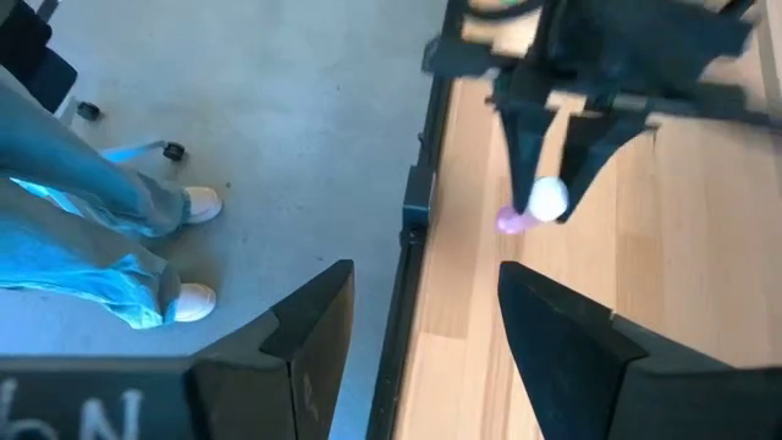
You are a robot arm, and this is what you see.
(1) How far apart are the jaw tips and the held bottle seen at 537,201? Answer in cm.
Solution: 16.6
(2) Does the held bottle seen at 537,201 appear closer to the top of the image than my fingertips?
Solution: yes
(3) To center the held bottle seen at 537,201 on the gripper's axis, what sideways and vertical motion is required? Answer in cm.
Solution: 8.2 to the right, then 2.1 down
